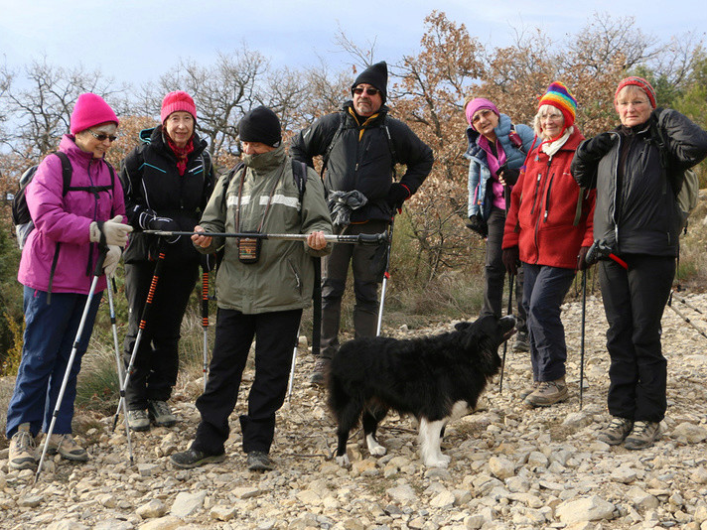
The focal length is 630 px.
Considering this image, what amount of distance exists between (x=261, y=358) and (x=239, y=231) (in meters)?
0.82

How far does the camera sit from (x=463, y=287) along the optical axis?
32.7 feet

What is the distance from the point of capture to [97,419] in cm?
522

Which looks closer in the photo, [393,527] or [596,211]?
[393,527]

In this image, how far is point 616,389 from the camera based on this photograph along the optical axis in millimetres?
4178

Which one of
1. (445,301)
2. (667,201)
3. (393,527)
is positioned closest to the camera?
(393,527)

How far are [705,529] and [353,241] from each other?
236 cm

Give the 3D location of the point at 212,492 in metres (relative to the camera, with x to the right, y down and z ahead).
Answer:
(-0.83, 1.34, 3.70)

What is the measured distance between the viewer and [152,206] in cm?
457

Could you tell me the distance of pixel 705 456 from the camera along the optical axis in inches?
149

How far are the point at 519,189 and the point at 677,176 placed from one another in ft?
4.38

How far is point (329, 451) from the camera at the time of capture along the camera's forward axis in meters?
4.31

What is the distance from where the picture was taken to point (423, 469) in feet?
12.7

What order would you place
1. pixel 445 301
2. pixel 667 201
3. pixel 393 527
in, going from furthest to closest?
1. pixel 445 301
2. pixel 667 201
3. pixel 393 527

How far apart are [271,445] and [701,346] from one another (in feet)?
16.1

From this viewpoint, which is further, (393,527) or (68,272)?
(68,272)

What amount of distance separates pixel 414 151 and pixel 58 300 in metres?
3.00

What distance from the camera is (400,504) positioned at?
3.47 meters

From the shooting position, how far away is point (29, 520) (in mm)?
3496

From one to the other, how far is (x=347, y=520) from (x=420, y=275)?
7.40 metres

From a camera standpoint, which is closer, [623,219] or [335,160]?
[623,219]

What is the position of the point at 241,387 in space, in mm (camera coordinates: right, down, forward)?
(-1033, 1134, 5824)

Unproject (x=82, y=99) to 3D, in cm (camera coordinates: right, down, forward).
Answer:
(-175, -107, 406)
